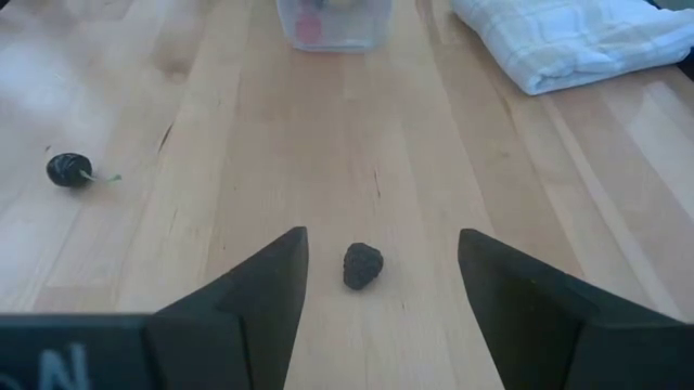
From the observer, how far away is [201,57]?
1.131 feet

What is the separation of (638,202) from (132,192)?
36.1cm

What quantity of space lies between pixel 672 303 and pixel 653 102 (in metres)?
0.199

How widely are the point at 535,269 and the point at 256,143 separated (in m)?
0.238

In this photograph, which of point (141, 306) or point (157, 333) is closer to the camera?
point (157, 333)

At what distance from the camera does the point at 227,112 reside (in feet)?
0.982

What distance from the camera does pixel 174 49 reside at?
353 mm

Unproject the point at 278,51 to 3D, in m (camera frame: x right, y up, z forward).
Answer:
(-0.070, 0.143, 0.352)

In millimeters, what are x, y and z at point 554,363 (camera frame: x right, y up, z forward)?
(37, -30, 63)

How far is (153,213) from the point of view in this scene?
9.44 inches

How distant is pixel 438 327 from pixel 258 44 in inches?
12.27

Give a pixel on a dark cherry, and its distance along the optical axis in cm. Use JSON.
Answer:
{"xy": [68, 169], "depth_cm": 23.9}

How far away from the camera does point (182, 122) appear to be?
29.2 cm

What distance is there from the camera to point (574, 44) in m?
0.303

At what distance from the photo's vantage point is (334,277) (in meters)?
0.215

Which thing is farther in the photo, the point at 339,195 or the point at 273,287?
the point at 339,195

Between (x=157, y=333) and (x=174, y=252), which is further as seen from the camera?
(x=174, y=252)

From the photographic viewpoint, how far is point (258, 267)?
8.0cm

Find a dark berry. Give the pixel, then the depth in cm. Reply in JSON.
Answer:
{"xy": [363, 265], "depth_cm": 20.8}
